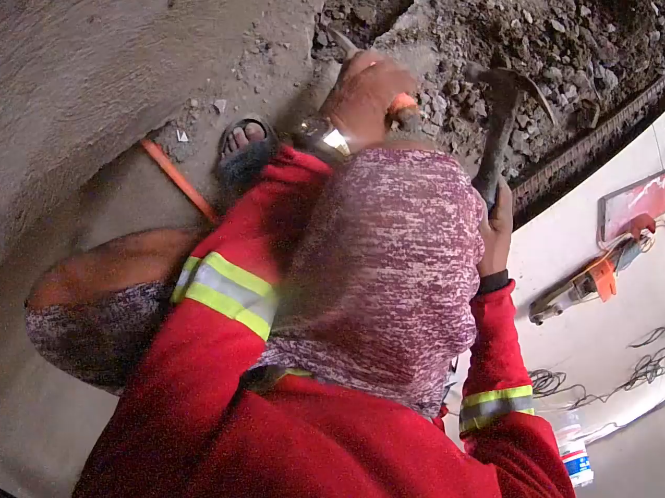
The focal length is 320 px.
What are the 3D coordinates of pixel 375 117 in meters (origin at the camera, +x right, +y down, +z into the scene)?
(0.048, -0.147, 0.335)

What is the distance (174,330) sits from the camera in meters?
0.262

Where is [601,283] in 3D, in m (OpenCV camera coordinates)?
(0.571, 0.085, 0.504)

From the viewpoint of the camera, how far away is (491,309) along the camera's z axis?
36.3cm

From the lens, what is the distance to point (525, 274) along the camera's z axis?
575mm

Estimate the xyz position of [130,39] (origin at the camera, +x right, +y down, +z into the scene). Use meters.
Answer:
(-0.171, -0.169, 0.182)

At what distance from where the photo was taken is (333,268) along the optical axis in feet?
0.754

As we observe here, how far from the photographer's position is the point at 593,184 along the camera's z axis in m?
0.431

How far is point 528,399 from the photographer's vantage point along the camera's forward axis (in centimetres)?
33.2

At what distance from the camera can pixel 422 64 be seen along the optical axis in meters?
0.418

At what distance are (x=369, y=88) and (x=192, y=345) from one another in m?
0.319

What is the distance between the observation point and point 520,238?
0.528 metres

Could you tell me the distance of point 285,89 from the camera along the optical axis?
0.479 metres
